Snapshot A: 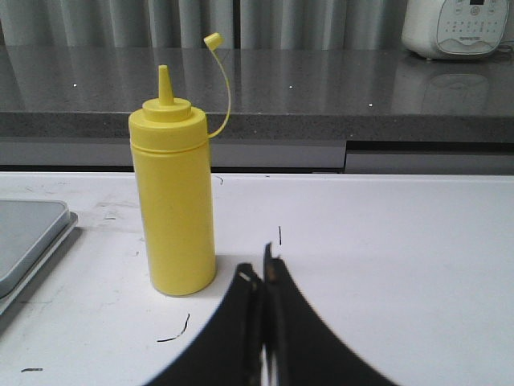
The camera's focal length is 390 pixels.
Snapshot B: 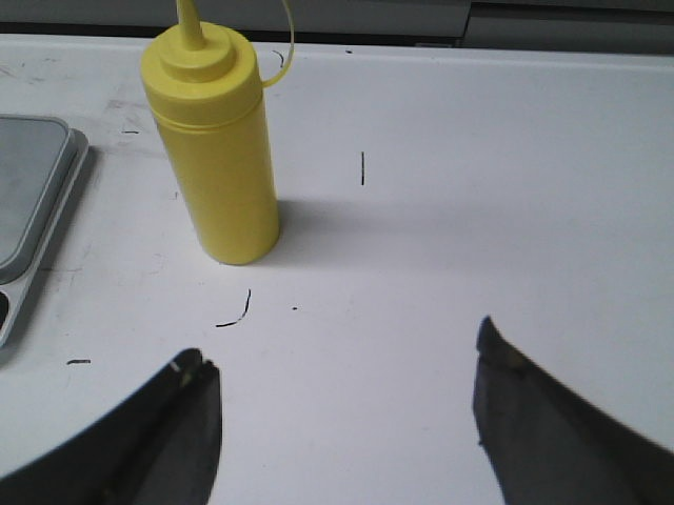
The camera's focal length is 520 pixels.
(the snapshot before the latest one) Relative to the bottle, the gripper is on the right.
